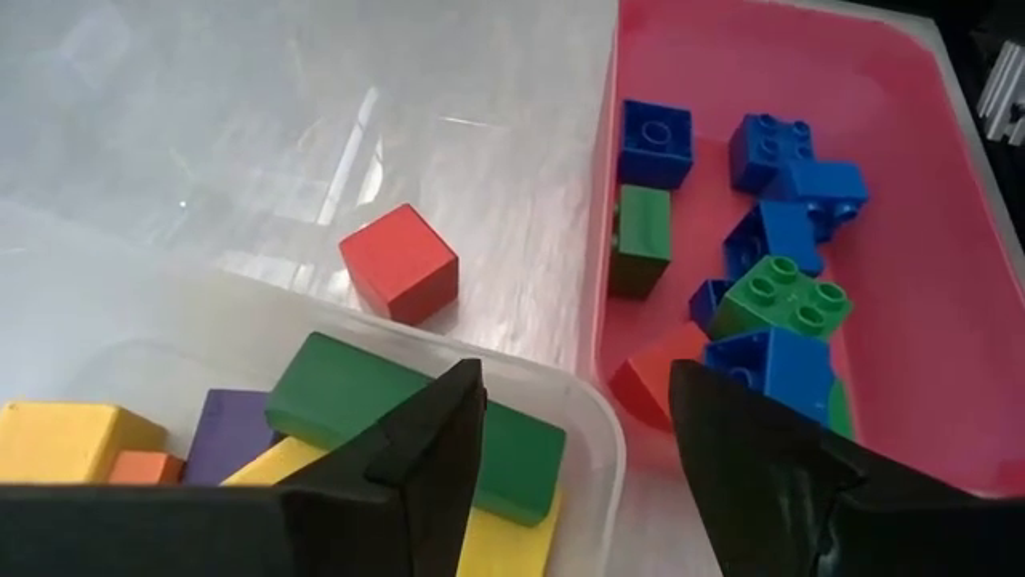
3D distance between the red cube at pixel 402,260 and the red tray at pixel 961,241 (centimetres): 19
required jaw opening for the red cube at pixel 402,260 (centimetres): 4
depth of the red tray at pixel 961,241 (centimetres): 17
